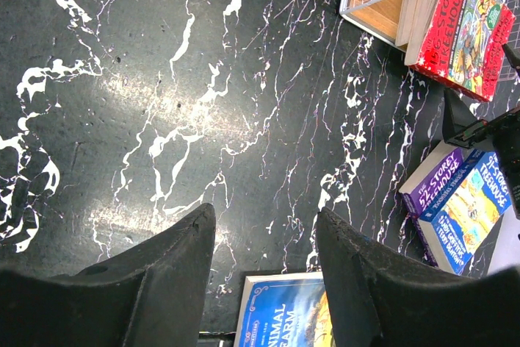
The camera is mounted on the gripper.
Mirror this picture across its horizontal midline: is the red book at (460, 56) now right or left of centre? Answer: Right.
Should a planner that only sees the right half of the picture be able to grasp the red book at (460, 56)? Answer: Yes.
